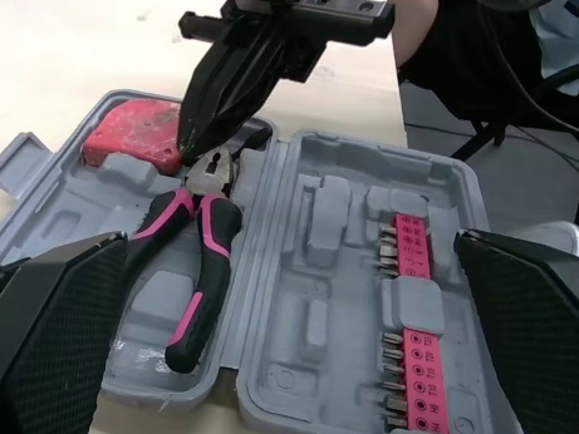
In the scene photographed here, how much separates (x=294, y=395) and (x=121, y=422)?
0.225 ft

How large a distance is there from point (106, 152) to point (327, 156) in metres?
0.134

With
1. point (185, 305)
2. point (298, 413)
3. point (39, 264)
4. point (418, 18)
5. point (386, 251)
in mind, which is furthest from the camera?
point (418, 18)

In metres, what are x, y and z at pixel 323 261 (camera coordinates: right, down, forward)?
(0.016, 0.022, 0.251)

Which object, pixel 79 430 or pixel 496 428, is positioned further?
pixel 496 428

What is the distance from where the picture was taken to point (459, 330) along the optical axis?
0.779 ft

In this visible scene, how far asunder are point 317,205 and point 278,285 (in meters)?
0.058

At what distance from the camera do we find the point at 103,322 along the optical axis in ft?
0.282

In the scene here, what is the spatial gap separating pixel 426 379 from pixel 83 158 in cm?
21.8

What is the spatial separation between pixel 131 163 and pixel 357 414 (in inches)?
6.92

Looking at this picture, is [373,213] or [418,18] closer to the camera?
[373,213]

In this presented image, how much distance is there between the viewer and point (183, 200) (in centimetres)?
25.0

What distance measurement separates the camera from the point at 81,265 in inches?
2.99

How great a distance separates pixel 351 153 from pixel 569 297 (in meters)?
0.248

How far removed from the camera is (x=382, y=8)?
20.0 centimetres

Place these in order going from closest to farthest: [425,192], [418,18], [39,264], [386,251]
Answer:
[39,264] → [386,251] → [425,192] → [418,18]

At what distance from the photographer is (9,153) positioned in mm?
246

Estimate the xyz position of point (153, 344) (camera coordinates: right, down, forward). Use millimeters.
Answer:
(-58, 54, 208)

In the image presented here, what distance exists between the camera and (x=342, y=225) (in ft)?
0.873

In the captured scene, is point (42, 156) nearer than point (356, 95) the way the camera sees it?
Yes

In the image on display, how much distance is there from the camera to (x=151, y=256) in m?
0.235

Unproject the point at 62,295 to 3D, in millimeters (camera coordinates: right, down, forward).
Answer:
(-32, 11, 69)

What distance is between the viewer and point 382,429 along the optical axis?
19.9 cm
